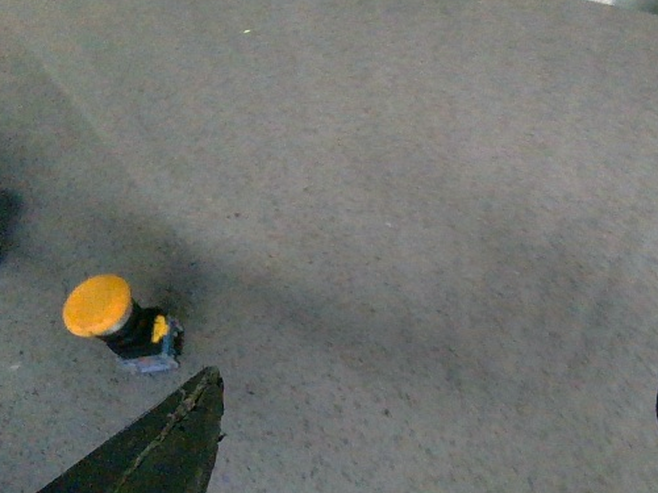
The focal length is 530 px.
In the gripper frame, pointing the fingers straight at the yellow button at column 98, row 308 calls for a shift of 17.3 cm to the left and 9.3 cm down.
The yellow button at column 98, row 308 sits 25.3 cm from the gripper's fingertips.
